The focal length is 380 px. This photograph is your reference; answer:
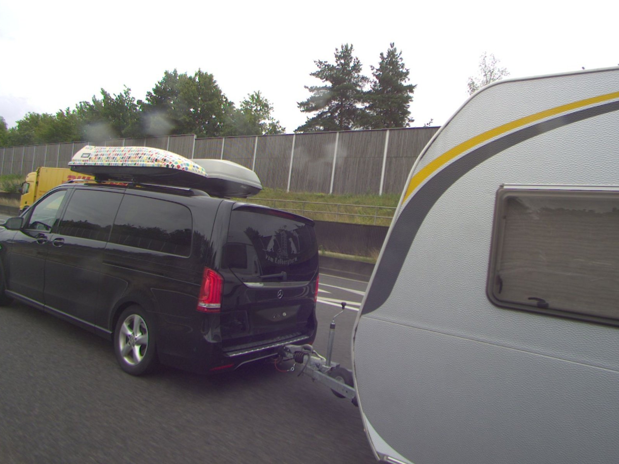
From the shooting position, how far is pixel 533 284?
5.90 ft

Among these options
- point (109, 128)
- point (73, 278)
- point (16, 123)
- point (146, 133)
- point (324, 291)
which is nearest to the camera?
point (324, 291)

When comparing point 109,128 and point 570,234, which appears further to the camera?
point 109,128

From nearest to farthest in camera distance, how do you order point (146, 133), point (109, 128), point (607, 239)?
point (607, 239), point (146, 133), point (109, 128)

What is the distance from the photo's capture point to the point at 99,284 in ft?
13.3

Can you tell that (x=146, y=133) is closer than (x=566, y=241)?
No

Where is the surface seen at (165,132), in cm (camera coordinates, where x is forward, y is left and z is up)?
(4125, 1503, 1004)

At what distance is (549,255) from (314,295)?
1569mm

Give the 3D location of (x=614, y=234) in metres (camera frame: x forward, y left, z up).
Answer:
(1.58, -1.32, -0.01)

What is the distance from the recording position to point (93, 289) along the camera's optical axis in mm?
4185

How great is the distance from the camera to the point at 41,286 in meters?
4.85

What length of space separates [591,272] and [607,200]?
318 mm

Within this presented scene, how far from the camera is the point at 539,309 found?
173cm

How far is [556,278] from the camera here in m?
1.70

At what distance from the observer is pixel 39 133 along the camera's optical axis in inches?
2230

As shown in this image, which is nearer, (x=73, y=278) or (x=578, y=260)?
(x=578, y=260)

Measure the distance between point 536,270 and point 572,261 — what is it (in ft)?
0.56

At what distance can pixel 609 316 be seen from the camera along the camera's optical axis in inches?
62.1

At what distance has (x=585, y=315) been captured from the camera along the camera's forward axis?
1.62m

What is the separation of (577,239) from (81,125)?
60.5 m

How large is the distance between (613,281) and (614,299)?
82 millimetres

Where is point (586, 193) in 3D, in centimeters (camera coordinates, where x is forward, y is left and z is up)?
(168, -127, 17)

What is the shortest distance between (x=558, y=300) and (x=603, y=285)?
0.62 ft
